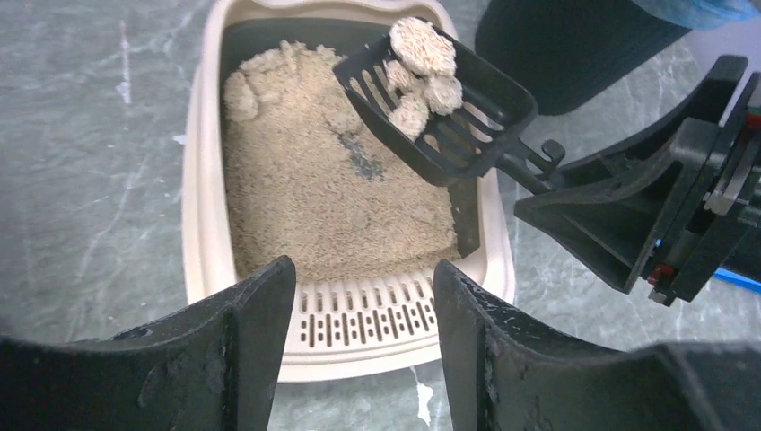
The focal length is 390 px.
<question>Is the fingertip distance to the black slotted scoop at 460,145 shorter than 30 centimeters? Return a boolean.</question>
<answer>true</answer>
